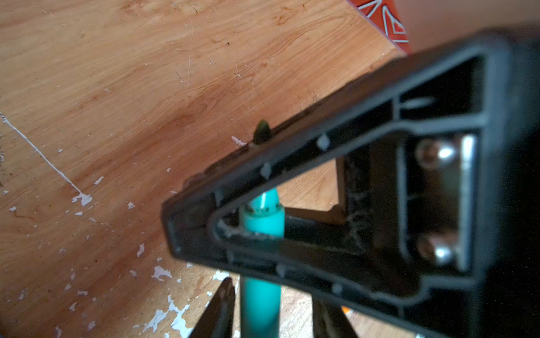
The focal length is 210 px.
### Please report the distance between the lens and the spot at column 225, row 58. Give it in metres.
0.316 m

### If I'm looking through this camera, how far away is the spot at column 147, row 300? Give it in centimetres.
20.0 cm

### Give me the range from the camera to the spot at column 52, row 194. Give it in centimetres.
21.2 cm

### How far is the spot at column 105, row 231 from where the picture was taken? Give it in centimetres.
21.1 cm

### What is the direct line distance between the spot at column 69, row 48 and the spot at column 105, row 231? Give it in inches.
9.1 in

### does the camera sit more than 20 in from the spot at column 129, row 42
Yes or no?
no

